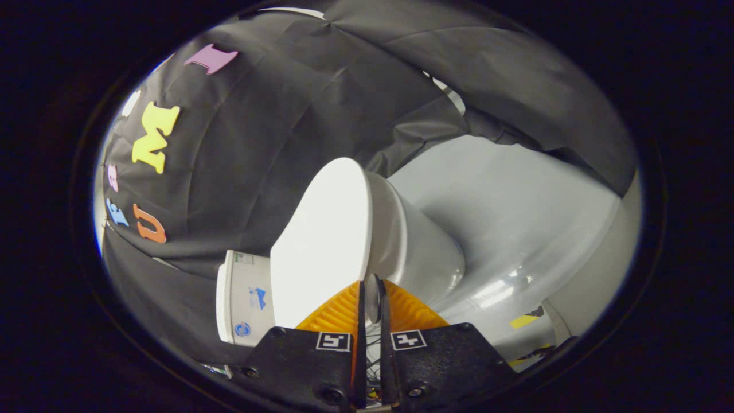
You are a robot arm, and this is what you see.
(1) How far does the camera sit from the surface at column 361, row 87? Reply in plain English.
Solution: I'd say 650 mm.
(2) Tell me the distance between the camera and the black cloth wall seen at column 274, row 144. Reply in plain English.
Solution: 739 mm or so.
(3) Can you see whether the surface at column 237, row 230 or the pale grey floor seen at column 515, row 217 is farther from the camera? Reply in plain English.
Solution: The surface at column 237, row 230.
(4) Is the surface at column 454, row 215 less than 1000 mm from the camera? True or false?
Solution: true
